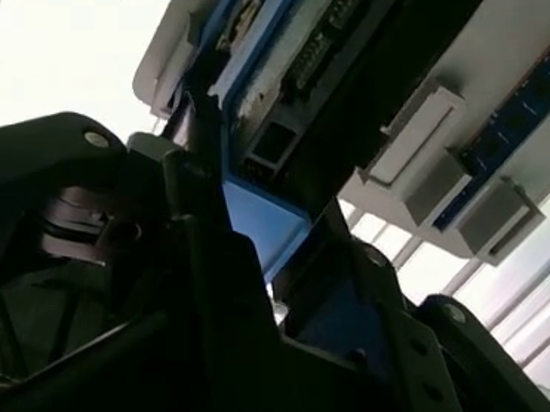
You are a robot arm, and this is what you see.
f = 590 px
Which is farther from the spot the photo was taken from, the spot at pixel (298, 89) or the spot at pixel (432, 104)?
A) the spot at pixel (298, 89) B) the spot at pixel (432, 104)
B)
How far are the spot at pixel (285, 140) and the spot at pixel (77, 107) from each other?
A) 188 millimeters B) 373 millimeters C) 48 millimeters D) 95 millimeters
A)
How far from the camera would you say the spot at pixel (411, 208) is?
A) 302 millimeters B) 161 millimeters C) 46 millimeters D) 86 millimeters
A)
